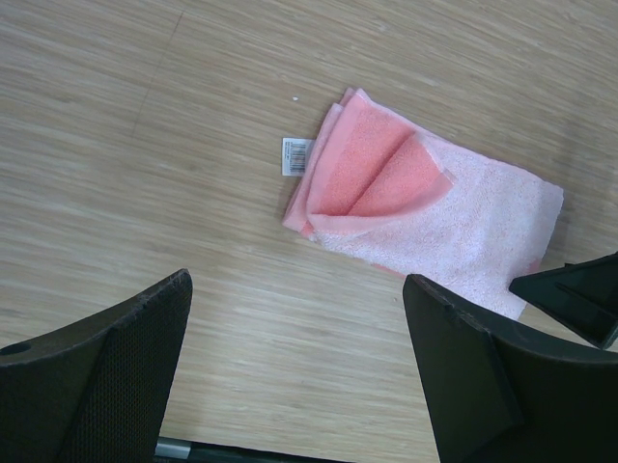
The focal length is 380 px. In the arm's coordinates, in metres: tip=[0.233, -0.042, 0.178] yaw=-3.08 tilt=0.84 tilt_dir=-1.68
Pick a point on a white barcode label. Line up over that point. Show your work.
White barcode label: pixel (294, 149)
Spot straight below the gripper: (265, 245)
Error right in the image: about 0.025 m
Error up in the image: about 0.080 m
Image right, in the arm's axes = (cos(yaw), sin(yaw)) = (cos(-3.08), sin(-3.08)) = (-0.998, -0.062)
Image up, in the arm's axes = (-sin(yaw), cos(yaw)) = (0.062, -0.998)
Move = error right * image right + error up * image up = 0.025 * (-0.998, -0.062) + 0.080 * (0.062, -0.998) = (-0.020, -0.081) m
New position = tip + move = (0.233, -0.042) + (-0.020, -0.081) = (0.213, -0.123) m
Distance to move = sqrt((-0.020)^2 + (-0.081)^2) = 0.083 m
Lined up before the move (within 0.02 m)? 0.083 >= 0.02, so no
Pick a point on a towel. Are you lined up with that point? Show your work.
Towel: pixel (391, 197)
Spot straight below the gripper: (265, 245)
Error right in the image: about 0.101 m
Error up in the image: about 0.040 m
Image right, in the arm's axes = (cos(yaw), sin(yaw)) = (cos(-3.08), sin(-3.08)) = (-0.998, -0.062)
Image up, in the arm's axes = (-sin(yaw), cos(yaw)) = (0.062, -0.998)
Move = error right * image right + error up * image up = 0.101 * (-0.998, -0.062) + 0.040 * (0.062, -0.998) = (-0.098, -0.046) m
New position = tip + move = (0.233, -0.042) + (-0.098, -0.046) = (0.135, -0.088) m
Distance to move = sqrt((-0.098)^2 + (-0.046)^2) = 0.108 m
Lined up (within 0.02 m)? 0.108 >= 0.02, so no
